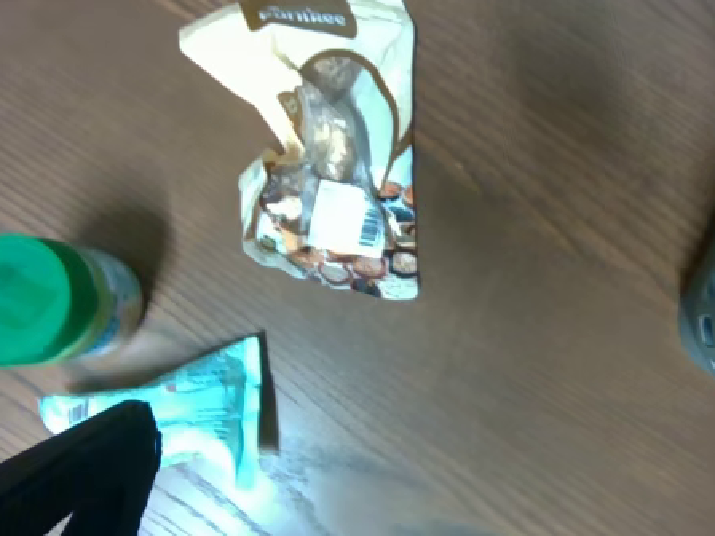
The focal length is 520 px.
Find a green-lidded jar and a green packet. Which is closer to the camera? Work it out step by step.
Green-lidded jar: at (37, 297), depth ≈ 25.0 cm
Green packet: at (203, 399), depth ≈ 29.0 cm
Compare the depths: 25.0 < 29.0
Answer: green-lidded jar
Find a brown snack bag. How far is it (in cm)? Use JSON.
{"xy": [307, 50], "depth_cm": 31.0}
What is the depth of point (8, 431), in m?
0.319
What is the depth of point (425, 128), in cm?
36.0
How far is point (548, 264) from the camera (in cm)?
35.1
